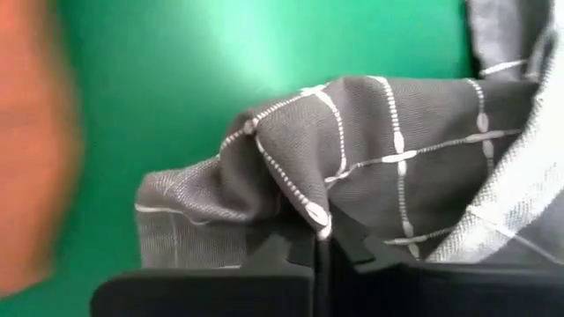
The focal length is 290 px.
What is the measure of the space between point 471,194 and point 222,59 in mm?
107

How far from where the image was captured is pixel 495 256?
4.04 inches

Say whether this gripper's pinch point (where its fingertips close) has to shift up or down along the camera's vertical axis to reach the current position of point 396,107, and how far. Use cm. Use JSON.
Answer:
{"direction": "up", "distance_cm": 3.7}

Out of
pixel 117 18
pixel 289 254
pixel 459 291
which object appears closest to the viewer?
pixel 459 291

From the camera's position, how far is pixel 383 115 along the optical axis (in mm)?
100

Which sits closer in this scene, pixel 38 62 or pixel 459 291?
pixel 459 291

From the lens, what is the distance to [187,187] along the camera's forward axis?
0.297ft

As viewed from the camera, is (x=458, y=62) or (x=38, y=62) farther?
(x=458, y=62)

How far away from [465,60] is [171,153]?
0.417 feet

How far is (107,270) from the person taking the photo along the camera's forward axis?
0.106 meters

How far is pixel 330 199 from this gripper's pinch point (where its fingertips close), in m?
0.010

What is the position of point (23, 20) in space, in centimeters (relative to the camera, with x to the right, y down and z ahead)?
(-7.6, -4.1, 8.3)

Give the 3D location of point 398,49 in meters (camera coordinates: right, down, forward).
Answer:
(0.046, -0.045, 0.116)

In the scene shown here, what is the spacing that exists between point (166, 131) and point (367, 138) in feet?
0.236

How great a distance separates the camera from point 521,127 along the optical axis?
107 millimetres

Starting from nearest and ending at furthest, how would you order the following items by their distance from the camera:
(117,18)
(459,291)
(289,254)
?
(459,291) < (289,254) < (117,18)

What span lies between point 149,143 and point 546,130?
13.9cm

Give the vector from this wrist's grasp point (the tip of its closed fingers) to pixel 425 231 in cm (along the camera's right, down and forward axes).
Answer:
(4.5, 0.9, 0.3)

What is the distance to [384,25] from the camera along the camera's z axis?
11.3 cm

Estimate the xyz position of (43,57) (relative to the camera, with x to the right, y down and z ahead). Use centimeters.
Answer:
(-7.4, -3.2, 8.7)

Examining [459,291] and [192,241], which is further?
[192,241]

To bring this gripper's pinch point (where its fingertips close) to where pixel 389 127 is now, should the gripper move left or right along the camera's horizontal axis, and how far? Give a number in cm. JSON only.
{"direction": "right", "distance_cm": 2.7}

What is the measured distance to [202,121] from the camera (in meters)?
0.103

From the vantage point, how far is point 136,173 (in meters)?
0.101

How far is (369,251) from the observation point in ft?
0.214

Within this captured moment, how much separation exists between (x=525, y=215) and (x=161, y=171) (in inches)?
5.17
